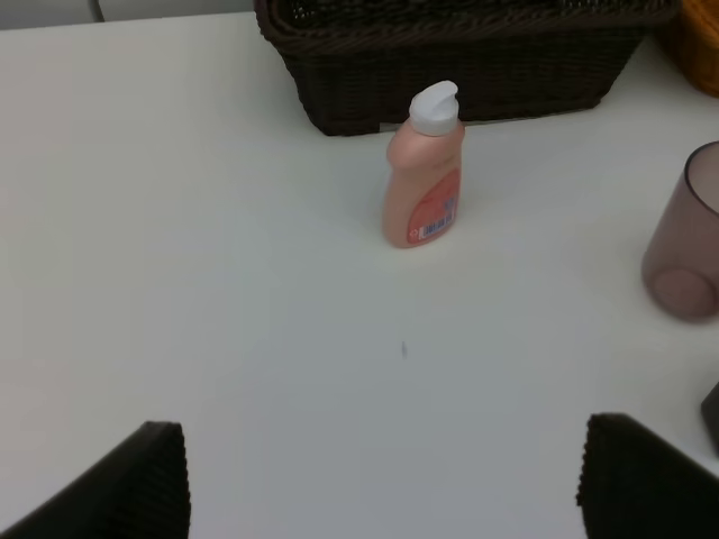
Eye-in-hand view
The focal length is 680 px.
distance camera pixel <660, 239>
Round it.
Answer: About 41 centimeters.
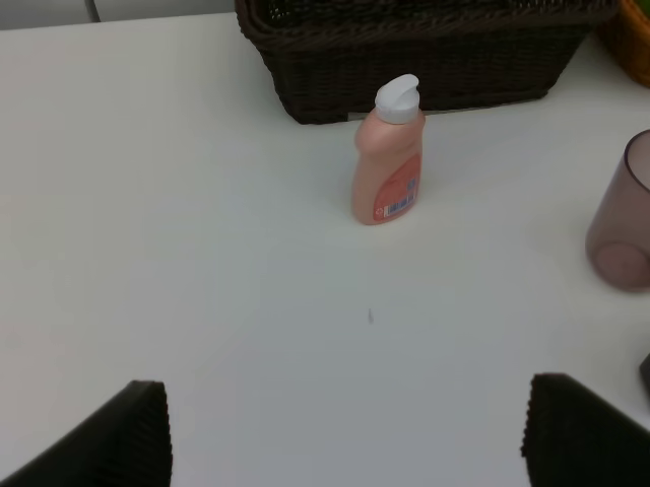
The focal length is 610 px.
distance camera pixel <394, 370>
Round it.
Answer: About 40 centimeters.
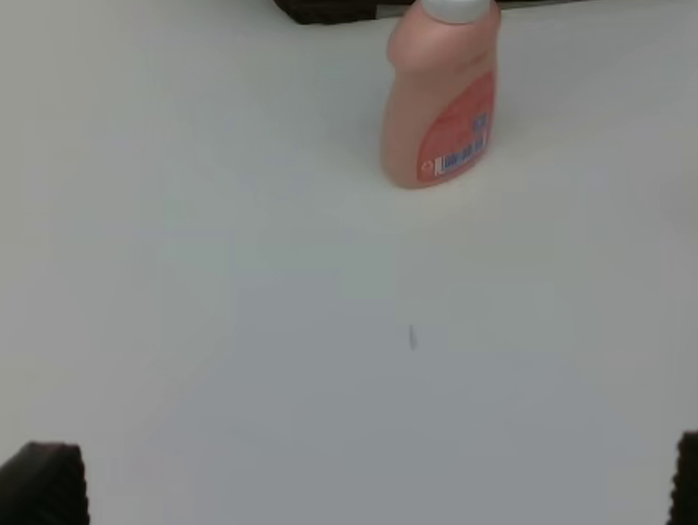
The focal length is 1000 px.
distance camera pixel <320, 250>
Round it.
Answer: About 45 centimeters.
